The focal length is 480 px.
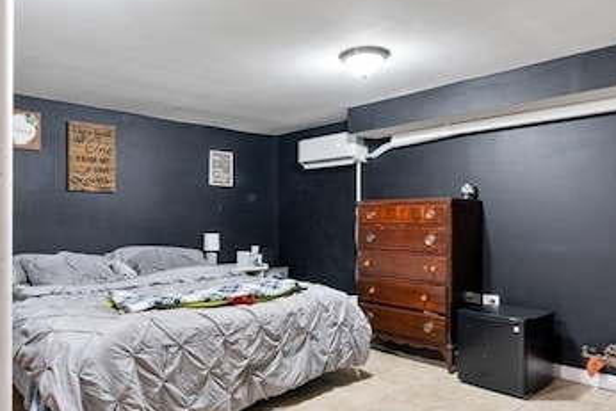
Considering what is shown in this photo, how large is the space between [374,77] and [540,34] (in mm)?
1227

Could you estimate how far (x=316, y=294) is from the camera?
3.50m

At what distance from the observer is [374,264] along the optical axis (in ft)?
14.8

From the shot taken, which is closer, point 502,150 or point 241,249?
point 502,150

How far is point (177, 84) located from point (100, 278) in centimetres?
179

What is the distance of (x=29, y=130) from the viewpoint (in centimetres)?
421

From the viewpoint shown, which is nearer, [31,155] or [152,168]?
[31,155]

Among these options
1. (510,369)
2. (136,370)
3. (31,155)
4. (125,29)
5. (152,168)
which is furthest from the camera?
(152,168)

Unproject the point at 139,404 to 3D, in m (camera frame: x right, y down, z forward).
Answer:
(-0.85, 1.00, 2.30)

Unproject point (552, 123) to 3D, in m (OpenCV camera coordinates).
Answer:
(1.89, -0.63, 3.99)

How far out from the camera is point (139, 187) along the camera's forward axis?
4.97 meters

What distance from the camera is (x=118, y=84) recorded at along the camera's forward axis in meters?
3.96

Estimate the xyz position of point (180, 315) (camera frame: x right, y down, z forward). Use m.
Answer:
(-0.73, 0.63, 2.66)

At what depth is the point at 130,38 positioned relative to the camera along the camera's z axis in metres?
3.00

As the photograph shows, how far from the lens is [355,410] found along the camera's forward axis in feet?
10.1

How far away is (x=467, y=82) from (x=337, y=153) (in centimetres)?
158

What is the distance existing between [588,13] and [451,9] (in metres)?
0.77

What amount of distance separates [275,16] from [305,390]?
2476mm

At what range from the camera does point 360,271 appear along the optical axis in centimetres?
463

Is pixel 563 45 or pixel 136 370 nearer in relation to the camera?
pixel 136 370

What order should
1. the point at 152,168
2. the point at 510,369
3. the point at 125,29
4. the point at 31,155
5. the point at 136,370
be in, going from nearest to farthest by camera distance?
the point at 136,370 → the point at 125,29 → the point at 510,369 → the point at 31,155 → the point at 152,168

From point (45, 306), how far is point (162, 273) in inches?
53.8

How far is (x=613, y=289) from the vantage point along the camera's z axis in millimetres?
3666
